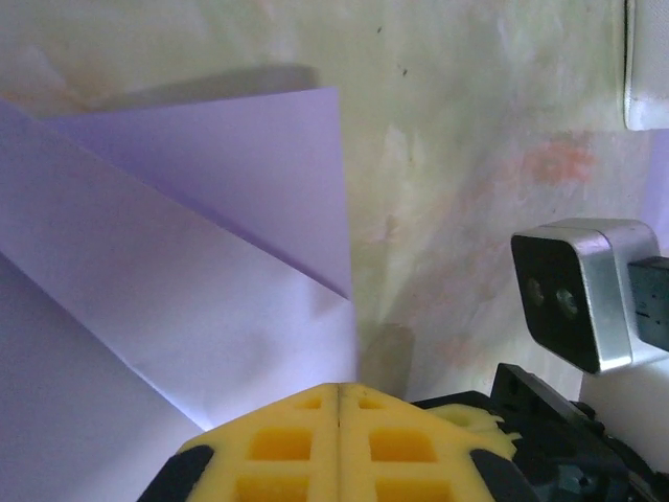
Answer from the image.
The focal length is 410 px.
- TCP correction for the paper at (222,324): left: 0.03 m, up: 0.01 m
